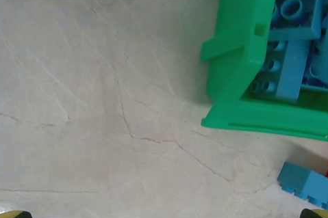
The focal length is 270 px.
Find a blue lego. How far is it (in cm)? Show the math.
Pixel: (321, 189)
Opposite edges: (314, 204), (327, 178)
Span in the image = sqrt((327 - 314)^2 + (204 - 178)^2) = 29 px
Real span ≈ 2.4 cm
Depth = focal length * real span / span in the image = 270 * 2.4 / 29 = 22.3 cm
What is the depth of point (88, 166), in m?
0.200
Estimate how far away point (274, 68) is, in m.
0.195
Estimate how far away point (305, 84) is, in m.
0.208
